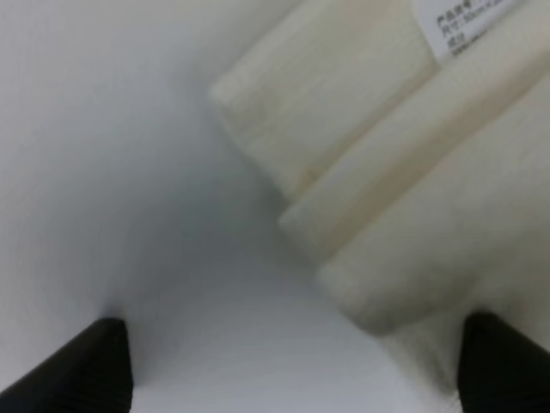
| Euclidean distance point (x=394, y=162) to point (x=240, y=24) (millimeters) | 44 |
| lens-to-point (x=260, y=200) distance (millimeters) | 118 |
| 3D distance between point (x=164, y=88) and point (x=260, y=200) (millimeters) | 32 |
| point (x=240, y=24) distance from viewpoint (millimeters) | 107 |
